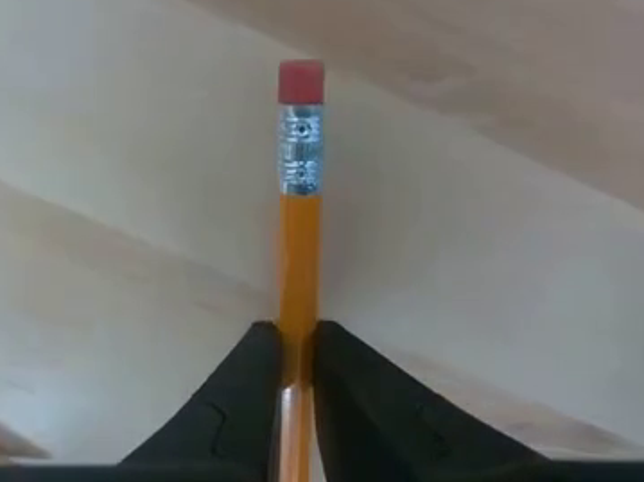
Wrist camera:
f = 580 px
depth reading for the spot at <8, 233> (cm):
10.4
est. distance the spot at <390, 258> to the spot at <8, 233> (cm):
7.2
camera-to-spot at <42, 389> distance (cm):
11.8
viewer distance to the spot at <390, 258> (cm):
11.0
